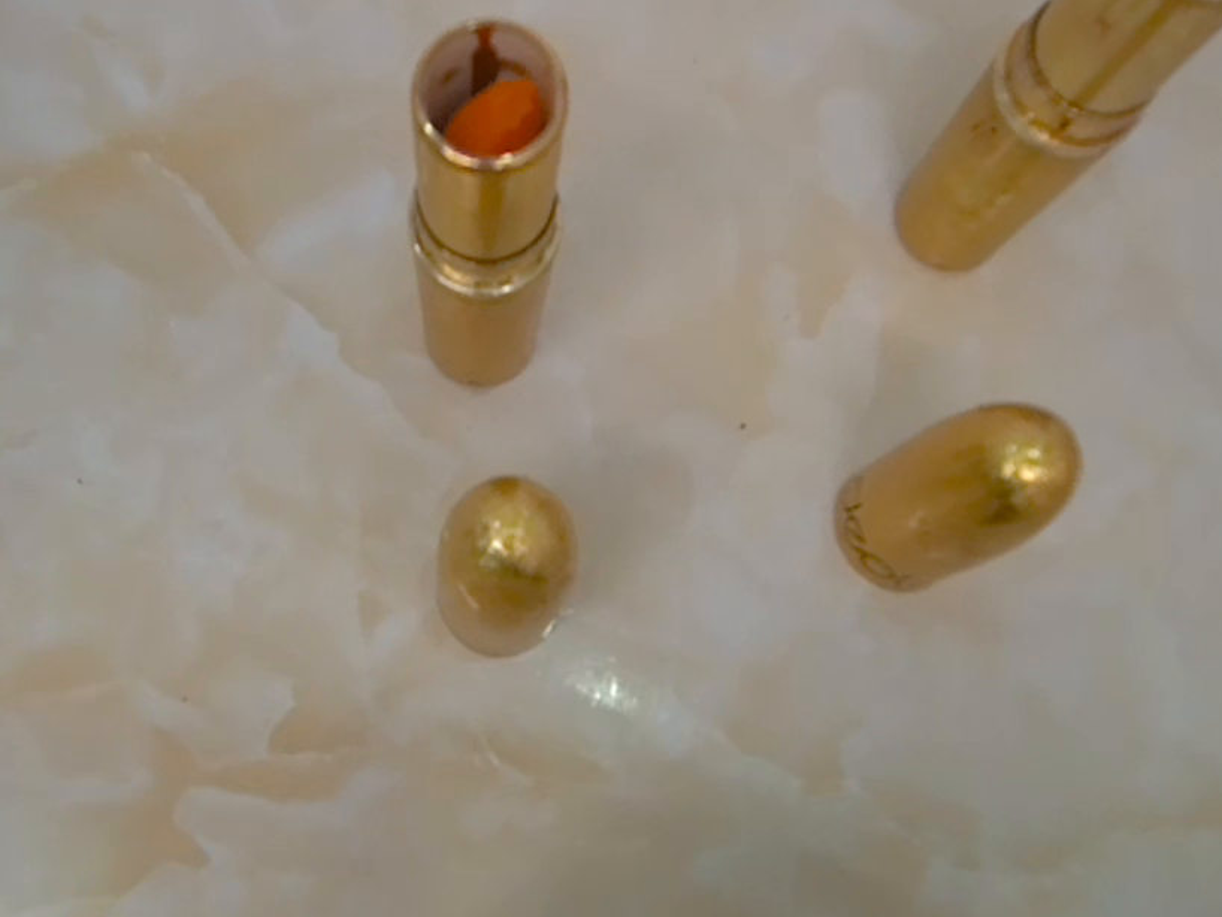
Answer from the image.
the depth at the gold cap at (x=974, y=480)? ~123 mm
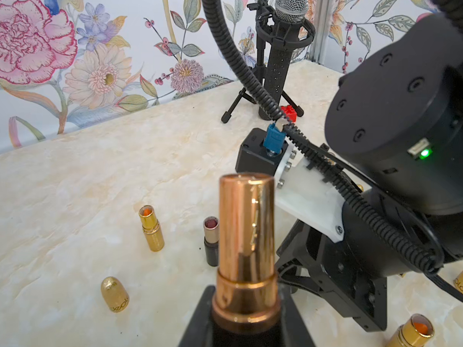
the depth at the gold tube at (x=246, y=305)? ~69 mm
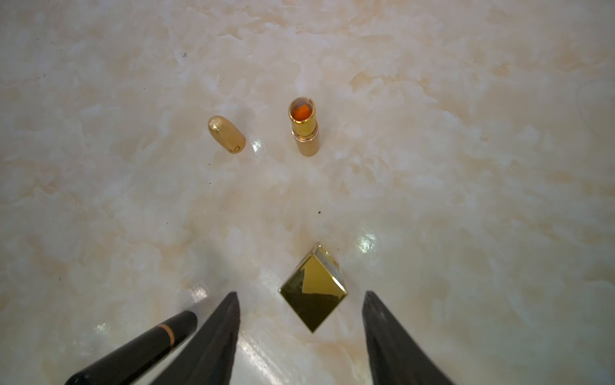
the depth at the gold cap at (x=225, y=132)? ~163 mm
